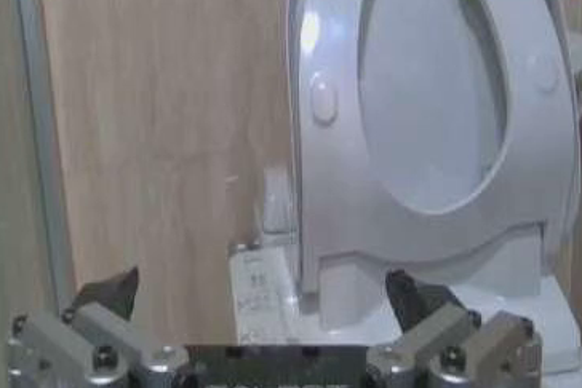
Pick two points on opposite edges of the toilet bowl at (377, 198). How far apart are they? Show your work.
True size ≈ 46.6 cm
Opposite edges: (260, 227), (577, 150)
Size in pixels = √((577 − 260)² + (227 − 150)²) = 326 px
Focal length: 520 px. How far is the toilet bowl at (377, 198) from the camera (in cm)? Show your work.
Distance = focal length × true size / size in pixels = 520 × 46.6 / 326 = 74.3 cm
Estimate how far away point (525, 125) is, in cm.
68.6
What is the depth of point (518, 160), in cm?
69.3
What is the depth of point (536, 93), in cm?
68.3
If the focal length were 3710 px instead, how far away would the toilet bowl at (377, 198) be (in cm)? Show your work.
Distance = focal length × true size / size in pixels = 3710 × 46.6 / 326 = 530.3 cm
